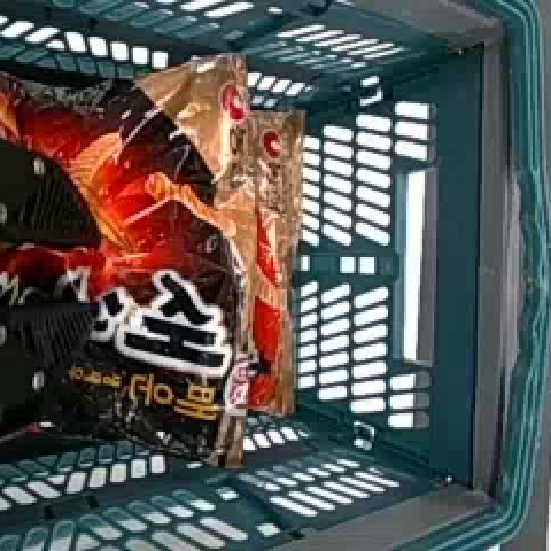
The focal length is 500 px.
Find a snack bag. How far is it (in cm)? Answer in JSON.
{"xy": [276, 127], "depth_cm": 27.4}
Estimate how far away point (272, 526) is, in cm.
17.6
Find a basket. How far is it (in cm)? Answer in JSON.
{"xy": [396, 469], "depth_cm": 22.4}
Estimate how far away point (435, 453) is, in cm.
21.8
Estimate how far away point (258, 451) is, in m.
0.24
